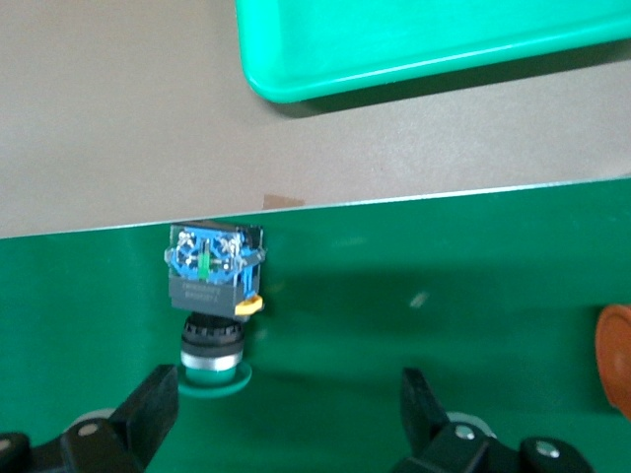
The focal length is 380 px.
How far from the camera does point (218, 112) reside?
26.9 cm

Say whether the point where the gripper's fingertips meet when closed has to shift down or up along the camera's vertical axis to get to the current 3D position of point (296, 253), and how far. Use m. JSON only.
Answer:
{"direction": "up", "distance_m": 0.052}

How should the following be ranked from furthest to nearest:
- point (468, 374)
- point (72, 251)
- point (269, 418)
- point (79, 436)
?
1. point (72, 251)
2. point (269, 418)
3. point (468, 374)
4. point (79, 436)

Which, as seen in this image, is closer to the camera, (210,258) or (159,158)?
(210,258)

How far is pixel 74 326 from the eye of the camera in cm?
22.2

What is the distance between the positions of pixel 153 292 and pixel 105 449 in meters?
0.119

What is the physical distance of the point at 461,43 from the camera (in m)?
0.225

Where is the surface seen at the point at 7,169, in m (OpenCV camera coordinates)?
(-0.265, -0.058, 0.322)

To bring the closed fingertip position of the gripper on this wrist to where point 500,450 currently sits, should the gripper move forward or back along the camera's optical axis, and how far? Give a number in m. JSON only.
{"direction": "back", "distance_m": 0.061}

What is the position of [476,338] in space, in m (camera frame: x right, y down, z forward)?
(0.070, 0.044, 0.168)

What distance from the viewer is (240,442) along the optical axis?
0.199m

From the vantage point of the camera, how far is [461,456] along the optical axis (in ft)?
0.311

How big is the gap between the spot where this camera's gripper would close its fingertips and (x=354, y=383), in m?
0.035

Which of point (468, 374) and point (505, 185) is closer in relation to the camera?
point (468, 374)

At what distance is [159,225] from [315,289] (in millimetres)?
92

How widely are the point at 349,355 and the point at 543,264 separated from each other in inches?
3.72

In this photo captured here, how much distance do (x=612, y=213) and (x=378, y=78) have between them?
13.3cm

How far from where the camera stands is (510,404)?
166 millimetres

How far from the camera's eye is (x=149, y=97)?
0.928 ft

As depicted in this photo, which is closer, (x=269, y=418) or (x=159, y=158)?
(x=269, y=418)

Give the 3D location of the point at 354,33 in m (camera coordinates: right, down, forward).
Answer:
(0.023, -0.131, 0.241)

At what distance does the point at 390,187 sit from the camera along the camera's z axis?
0.796 feet

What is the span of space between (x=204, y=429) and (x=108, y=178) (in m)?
0.203

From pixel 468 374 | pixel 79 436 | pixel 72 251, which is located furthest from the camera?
pixel 72 251

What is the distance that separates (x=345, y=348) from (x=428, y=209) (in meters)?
0.076

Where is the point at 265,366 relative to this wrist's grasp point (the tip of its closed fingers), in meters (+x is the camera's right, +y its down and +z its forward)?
(-0.016, 0.005, 0.030)

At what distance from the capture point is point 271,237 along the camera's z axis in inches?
7.43
